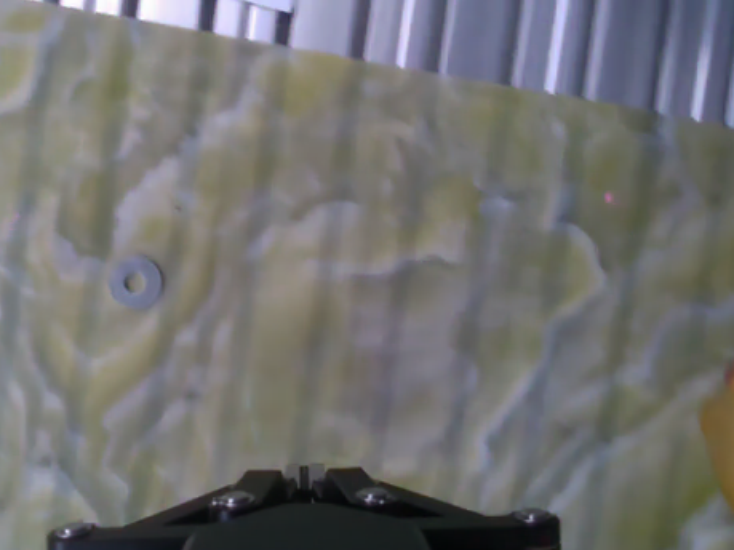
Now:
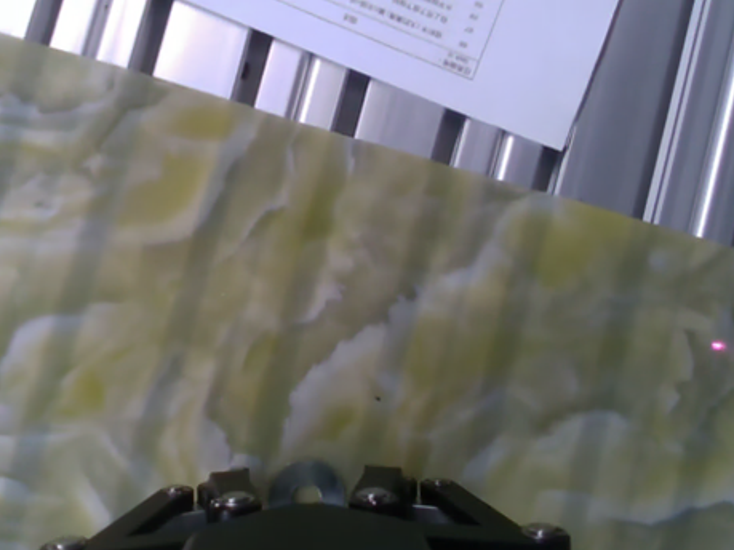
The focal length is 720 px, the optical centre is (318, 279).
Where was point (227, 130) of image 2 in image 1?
[42, 24]
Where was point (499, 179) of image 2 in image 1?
[249, 39]
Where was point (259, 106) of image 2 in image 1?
[64, 3]
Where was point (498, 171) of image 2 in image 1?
[248, 33]
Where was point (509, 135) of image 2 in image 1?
[252, 5]
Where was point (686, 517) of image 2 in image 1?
[405, 267]
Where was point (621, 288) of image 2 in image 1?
[345, 110]
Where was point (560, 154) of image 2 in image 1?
[291, 15]
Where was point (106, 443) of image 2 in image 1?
out of view
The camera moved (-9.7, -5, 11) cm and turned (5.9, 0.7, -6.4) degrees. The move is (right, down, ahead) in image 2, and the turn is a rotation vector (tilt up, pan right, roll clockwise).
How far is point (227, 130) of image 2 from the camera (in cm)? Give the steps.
Same point in image 1: (42, 24)
Lens distortion: small
Without the rotation = (42, 24) rotated by (-5.9, -0.7, 6.4) degrees = (66, 75)
Shift in x = 66 - 227 = -161 px
Pixels from centre = 66 - 318 = -252 px
Depth = (focal length × move right - pixels from centre × move ahead) / shift = (720 × (-9.7) - (-252) × 11) / (-161) = (-6984 - (-2772)) / (-161) = -4212 / (-161) = 26.2 cm
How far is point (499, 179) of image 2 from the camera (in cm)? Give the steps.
Same point in image 1: (249, 39)
Lens distortion: small
Without the rotation = (249, 39) rotated by (-5.9, -0.7, 6.4) degrees = (265, 112)
Shift in x = 265 - 499 = -234 px
Pixels from centre = 265 - 318 = -53 px
Depth = (focal length × move right - pixels from centre × move ahead) / shift = (720 × (-9.7) - (-53) × 11) / (-234) = (-6984 - (-583)) / (-234) = -6401 / (-234) = 27.4 cm
